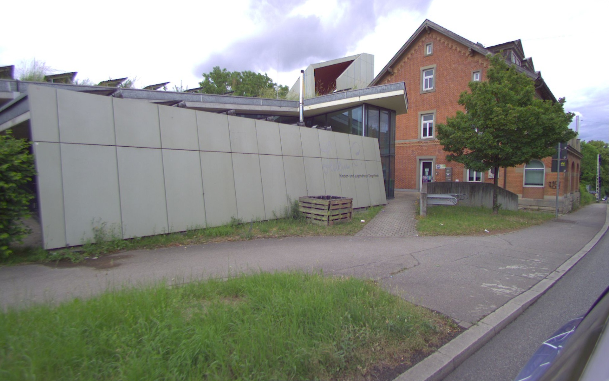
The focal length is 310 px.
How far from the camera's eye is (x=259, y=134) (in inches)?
393

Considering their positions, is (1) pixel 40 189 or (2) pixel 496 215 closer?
(1) pixel 40 189

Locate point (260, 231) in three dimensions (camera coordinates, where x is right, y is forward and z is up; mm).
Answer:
(-1073, 8419, -1142)

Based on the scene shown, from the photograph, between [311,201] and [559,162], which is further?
[559,162]

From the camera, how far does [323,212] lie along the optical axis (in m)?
9.87

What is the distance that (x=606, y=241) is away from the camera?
9.23m

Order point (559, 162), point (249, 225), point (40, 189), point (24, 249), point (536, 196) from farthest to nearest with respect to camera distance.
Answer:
point (536, 196) → point (559, 162) → point (249, 225) → point (24, 249) → point (40, 189)

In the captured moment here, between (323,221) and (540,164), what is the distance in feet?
56.7

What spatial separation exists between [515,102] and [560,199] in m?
9.25

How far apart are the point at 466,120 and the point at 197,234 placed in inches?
513

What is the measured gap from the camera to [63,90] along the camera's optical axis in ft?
21.2

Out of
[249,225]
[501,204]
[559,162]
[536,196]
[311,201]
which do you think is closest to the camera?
[249,225]

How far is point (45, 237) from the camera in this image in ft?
19.2

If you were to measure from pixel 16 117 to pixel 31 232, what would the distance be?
9.55 feet

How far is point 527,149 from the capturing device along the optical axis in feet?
42.3

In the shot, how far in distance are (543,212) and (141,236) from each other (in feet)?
58.6

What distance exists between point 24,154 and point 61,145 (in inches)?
25.7

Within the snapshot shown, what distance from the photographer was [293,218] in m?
10.0

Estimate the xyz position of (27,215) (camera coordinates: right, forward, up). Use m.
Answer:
(-5.04, 5.80, -0.50)

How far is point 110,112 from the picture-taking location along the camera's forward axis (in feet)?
23.0

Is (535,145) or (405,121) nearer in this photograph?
(535,145)

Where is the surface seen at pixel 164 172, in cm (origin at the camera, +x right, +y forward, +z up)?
(-331, 770, 35)

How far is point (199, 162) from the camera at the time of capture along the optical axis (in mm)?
8362
